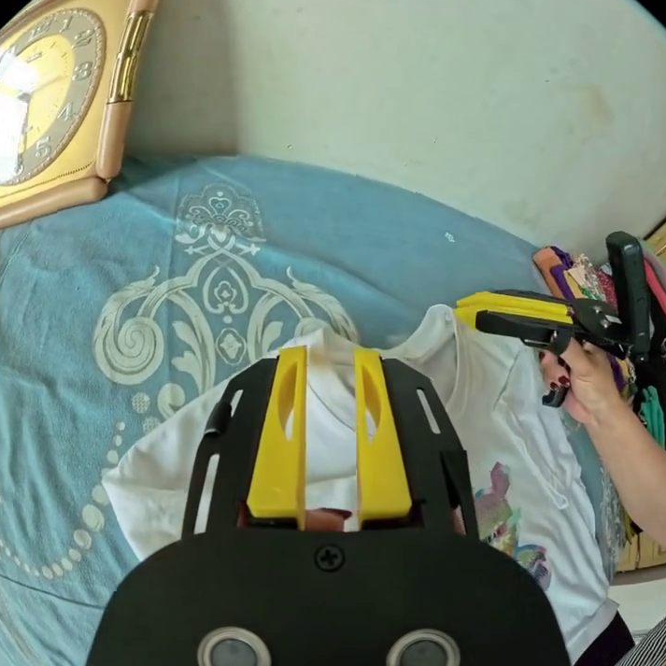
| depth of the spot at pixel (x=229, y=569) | 1.5 inches |
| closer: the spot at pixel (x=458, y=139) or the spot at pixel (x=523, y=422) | the spot at pixel (x=523, y=422) |
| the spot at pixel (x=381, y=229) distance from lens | 19.2 inches |
